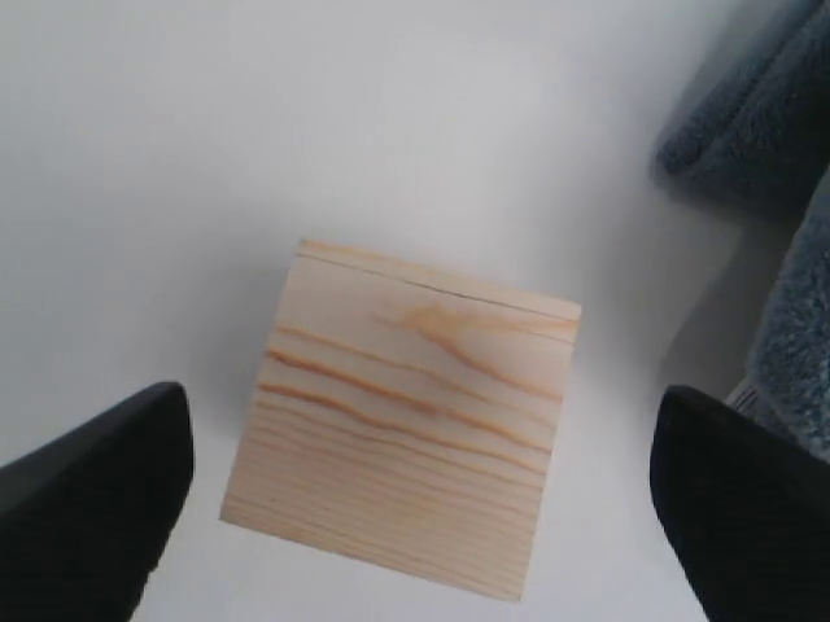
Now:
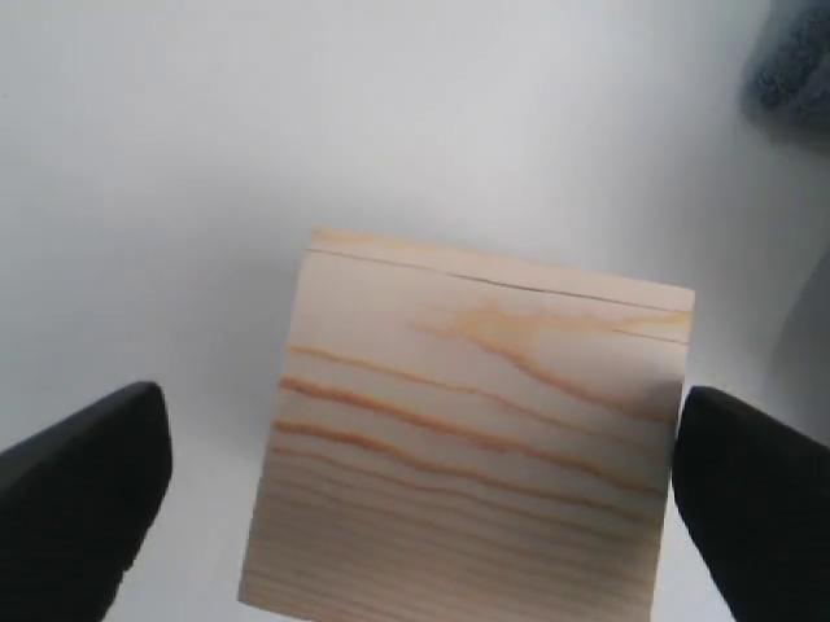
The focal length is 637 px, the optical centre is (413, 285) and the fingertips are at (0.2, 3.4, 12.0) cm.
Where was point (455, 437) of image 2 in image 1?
[397, 402]
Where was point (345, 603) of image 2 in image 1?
[303, 522]
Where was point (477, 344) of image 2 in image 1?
[421, 334]
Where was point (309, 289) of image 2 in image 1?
[295, 284]
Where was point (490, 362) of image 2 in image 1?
[429, 348]
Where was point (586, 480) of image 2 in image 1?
[492, 437]
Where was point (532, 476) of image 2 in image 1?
[452, 433]
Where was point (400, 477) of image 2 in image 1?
[352, 430]
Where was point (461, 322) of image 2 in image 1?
[410, 317]
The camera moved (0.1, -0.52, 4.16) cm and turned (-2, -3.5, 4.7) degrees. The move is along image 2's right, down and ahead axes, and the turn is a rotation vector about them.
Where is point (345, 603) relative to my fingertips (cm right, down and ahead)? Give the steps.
Match in image 1: (303, 522)
Lens distortion: small
Corrected for the turn = (303, 522) rotated by (2, 3.5, -4.7) degrees = (362, 502)
Disparity in y = 502 - 603 = -101 px
Pixels from centre = 502 - 285 = 217 px
Depth = (focal length × move down - pixels from centre × move ahead) / disparity = (637 × (-0.52) - 217 × 4.16) / (-101) = (-331.24 - 902.72) / (-101) = -1233.96 / (-101) = 12.2 cm
Right of the camera = (x - centre x) × depth / focal length = (345 - 413) × 12.2 / 637 = -1.3 cm
Down from the camera = (y - centre y) × depth / focal length = (603 - 285) × 12.2 / 637 = 6.1 cm
From the fingertips = (right, down, depth) - fingertips = (-1.3, 6.1, 12.2) - (0.2, 3.4, 12.0) = (-1.5, 2.7, 0.2) cm
Between the fingers? no
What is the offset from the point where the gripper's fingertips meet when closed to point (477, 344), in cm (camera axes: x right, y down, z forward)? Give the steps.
Match in image 1: (421, 334)
Lens distortion: small
Corrected for the turn = (421, 334) rotated by (2, 3.5, -4.7) degrees = (463, 309)
Disparity in y = 309 - 344 = -35 px
Pixels from centre = 309 - 285 = 24 px
Depth = (focal length × move down - pixels from centre × move ahead) / disparity = (637 × (-0.52) - 24 × 4.16) / (-35) = (-331.24 - 99.84) / (-35) = -431.08 / (-35) = 12.3 cm
Right of the camera = (x - centre x) × depth / focal length = (477 - 413) × 12.3 / 637 = 1.2 cm
Down from the camera = (y - centre y) × depth / focal length = (344 - 285) × 12.3 / 637 = 1.1 cm
From the fingertips = (right, down, depth) - fingertips = (1.2, 1.1, 12.3) - (0.2, 3.4, 12.0) = (1.0, -2.3, 0.3) cm
Between the fingers? no
